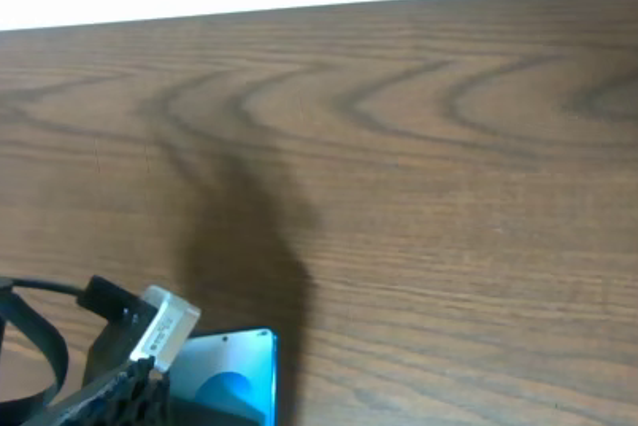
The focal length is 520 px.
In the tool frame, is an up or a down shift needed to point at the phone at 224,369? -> The gripper should go down.
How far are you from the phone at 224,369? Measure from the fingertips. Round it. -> Around 29 centimeters to the phone at 224,369.
